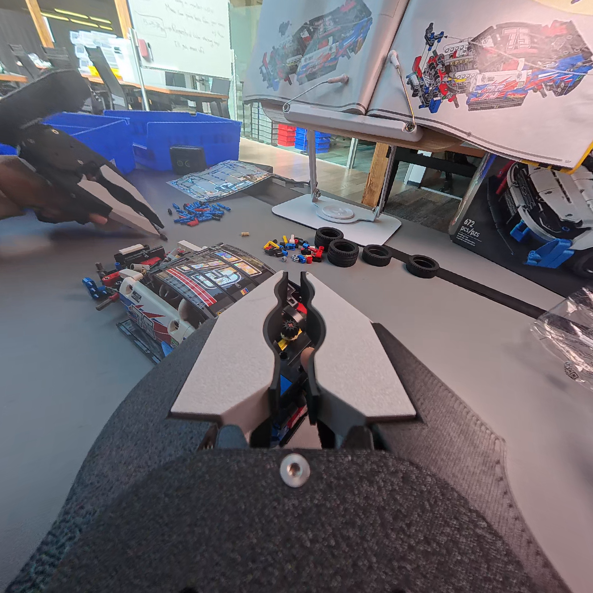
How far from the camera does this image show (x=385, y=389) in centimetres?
7.0

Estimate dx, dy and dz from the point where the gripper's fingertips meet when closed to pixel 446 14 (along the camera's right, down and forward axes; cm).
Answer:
(17.1, -30.8, 13.2)

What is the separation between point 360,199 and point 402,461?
9.912ft

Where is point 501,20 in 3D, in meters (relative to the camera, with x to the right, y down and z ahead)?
(0.224, -0.303, 0.273)

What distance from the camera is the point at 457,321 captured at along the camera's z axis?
28.3 centimetres

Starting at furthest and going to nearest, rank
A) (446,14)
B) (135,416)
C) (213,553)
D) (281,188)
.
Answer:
(281,188) → (446,14) → (135,416) → (213,553)

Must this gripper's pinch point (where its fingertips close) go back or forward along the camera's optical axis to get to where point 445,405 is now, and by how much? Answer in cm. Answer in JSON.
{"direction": "back", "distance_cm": 8.7}

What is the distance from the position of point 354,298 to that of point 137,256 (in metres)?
0.252

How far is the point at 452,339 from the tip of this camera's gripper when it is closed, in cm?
20.5

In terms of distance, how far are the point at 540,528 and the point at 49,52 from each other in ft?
17.365

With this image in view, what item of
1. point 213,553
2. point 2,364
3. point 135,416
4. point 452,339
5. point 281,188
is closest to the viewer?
point 213,553

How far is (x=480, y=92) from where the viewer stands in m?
0.291

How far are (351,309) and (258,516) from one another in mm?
73

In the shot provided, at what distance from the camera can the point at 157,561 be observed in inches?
1.53

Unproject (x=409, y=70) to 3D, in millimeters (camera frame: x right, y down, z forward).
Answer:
(138, -277, 305)

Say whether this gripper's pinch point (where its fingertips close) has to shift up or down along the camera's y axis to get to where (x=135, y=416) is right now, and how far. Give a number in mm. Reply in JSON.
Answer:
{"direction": "down", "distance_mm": 45}

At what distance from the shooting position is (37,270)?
28.6cm

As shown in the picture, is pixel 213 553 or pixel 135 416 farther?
pixel 135 416

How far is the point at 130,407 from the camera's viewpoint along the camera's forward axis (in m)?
0.065

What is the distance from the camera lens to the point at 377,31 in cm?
31.0

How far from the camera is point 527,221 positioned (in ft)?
1.165

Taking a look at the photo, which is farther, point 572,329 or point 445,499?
point 572,329

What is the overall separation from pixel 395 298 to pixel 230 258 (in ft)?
0.670

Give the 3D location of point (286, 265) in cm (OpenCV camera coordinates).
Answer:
(-1.4, -4.3, 34.3)

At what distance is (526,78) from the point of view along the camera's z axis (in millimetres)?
282

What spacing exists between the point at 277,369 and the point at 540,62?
44.3 cm

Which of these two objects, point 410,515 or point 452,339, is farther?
point 452,339
